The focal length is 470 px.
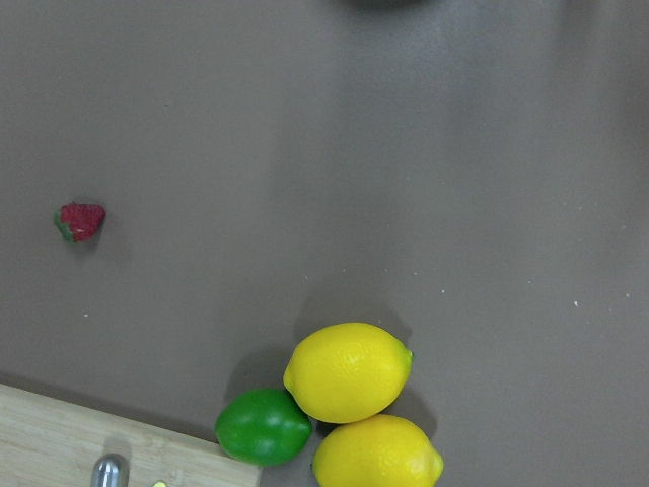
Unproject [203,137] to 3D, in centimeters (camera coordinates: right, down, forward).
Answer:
(-10.1, -8.6, 38.7)

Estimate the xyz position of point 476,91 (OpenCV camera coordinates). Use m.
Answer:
(0.116, -0.116, 0.362)

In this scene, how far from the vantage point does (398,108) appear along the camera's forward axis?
0.37 meters

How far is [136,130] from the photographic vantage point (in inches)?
15.52

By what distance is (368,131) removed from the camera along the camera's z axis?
37.1 centimetres

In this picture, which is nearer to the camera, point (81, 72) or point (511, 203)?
point (511, 203)

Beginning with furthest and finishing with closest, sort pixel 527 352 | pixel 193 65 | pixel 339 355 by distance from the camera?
1. pixel 193 65
2. pixel 527 352
3. pixel 339 355

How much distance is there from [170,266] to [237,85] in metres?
0.16

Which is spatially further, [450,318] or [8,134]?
[8,134]

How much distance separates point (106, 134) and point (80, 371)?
0.666 ft

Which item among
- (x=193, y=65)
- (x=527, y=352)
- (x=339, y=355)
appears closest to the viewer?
(x=339, y=355)

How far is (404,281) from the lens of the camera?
1.204ft

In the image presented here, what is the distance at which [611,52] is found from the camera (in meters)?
0.35

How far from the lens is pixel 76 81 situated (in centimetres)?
40.1

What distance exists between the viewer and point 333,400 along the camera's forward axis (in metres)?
0.31

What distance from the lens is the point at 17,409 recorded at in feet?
1.27

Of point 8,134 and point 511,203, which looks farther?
point 8,134

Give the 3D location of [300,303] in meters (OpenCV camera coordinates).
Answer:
(-0.020, 0.050, 0.376)

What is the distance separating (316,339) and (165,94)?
0.24 m

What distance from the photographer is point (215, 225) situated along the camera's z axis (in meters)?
0.39

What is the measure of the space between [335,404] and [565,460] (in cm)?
18.7

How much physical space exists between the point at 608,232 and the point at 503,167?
91 mm

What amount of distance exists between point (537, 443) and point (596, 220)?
174 millimetres
